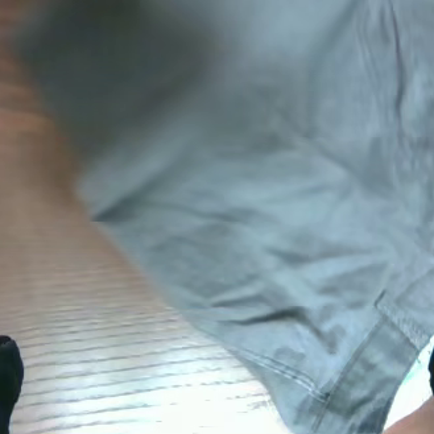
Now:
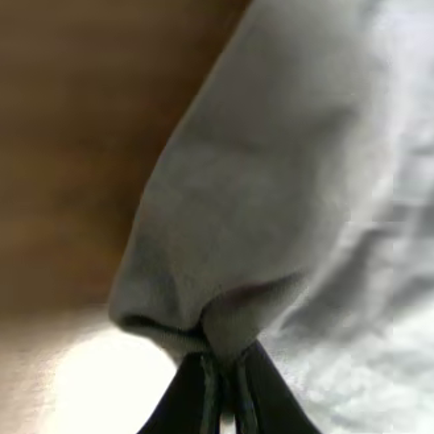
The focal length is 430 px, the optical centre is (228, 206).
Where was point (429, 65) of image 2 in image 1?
[302, 45]
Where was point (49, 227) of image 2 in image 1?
[154, 105]
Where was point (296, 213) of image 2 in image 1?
[250, 104]
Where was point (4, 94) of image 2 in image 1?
[140, 59]
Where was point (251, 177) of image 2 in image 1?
[230, 89]
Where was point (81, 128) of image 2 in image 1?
[165, 70]
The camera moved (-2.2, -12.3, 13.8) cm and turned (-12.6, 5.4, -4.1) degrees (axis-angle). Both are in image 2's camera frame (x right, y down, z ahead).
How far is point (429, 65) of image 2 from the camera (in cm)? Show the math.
In image 1: (302, 45)
Lens distortion: small
With the camera's turn undone = (302, 45) rotated by (12.6, -5.4, 4.1) degrees = (283, -66)
Shift in x = 283 - 429 = -146 px
Pixels from centre = 283 - 228 = 55 px
Depth = (focal length · move right - pixels from centre · move ahead) / shift = (430 · (-2.2) - 55 · 13.8) / (-146) = (-946 - 759) / (-146) = -1705 / (-146) = 11.7 cm
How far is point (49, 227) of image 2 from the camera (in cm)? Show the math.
In image 1: (154, 105)
Lens distortion: small
With the camera's turn undone = (154, 105) rotated by (12.6, -5.4, 4.1) degrees = (115, -13)
Shift in y = -13 - 227 = -240 px
Pixels from centre = -13 - 206 = -219 px
Depth = (focal length · move down - pixels from centre · move ahead) / shift = (430 · (-12.3) - (-219) · 13.8) / (-240) = (-5289 - (-3022.2)) / (-240) = -2266.8 / (-240) = 9.4 cm
